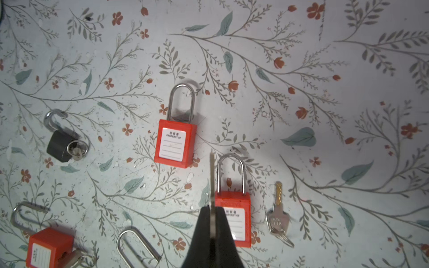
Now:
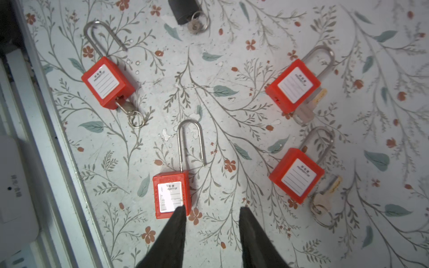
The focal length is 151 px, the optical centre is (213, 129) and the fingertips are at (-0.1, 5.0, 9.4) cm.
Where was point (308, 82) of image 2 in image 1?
[180, 132]
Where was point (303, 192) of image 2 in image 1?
[245, 234]
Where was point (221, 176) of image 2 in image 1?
[178, 258]
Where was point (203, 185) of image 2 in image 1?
out of view
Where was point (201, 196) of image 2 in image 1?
out of view
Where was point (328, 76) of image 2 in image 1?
[203, 101]
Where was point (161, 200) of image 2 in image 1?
out of view
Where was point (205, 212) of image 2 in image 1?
out of view
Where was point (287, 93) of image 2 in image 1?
[171, 156]
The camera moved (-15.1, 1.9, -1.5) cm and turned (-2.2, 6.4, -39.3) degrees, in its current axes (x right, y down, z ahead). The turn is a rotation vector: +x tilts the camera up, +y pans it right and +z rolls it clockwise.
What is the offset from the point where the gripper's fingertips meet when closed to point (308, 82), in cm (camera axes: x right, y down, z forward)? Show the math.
Same point in image 1: (180, 132)
Lens distortion: small
Corrected for the turn = (180, 132) rotated by (2.2, -6.4, 39.3) degrees = (171, 99)
Shift in x = 171 - 308 = -137 px
Pixels from centre = 171 - 213 = -42 px
Depth = (focal length * move right - pixels from centre * move ahead) / shift = (151 * (-15.1) - (-42) * (-1.5)) / (-137) = (-2280.1 - 63) / (-137) = -2343.1 / (-137) = 17.1 cm
Right of the camera ~ 10.8 cm
Down from the camera ~ -5.0 cm
From the fingertips = (right, down, depth) - fingertips = (10.8, -5.0, 17.1) - (-0.1, 5.0, 9.4) = (10.9, -10.0, 7.7) cm
Would the fingertips close on that exact spot? no
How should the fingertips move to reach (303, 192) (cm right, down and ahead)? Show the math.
Same point in image 1: (245, 234)
Lens distortion: small
Corrected for the turn = (245, 234) rotated by (2.2, -6.4, 39.3) degrees = (158, 218)
Shift in x = 158 - 303 = -145 px
Pixels from centre = 158 - 213 = -55 px
Depth = (focal length * move right - pixels from centre * move ahead) / shift = (151 * (-15.1) - (-55) * (-1.5)) / (-145) = (-2280.1 - 82.5) / (-145) = -2362.6 / (-145) = 16.3 cm
Right of the camera ~ 9.8 cm
Down from the camera ~ 6.4 cm
From the fingertips = (right, down, depth) - fingertips = (9.8, 6.4, 16.3) - (-0.1, 5.0, 9.4) = (9.9, 1.4, 6.9) cm
Would the fingertips close on that exact spot? no
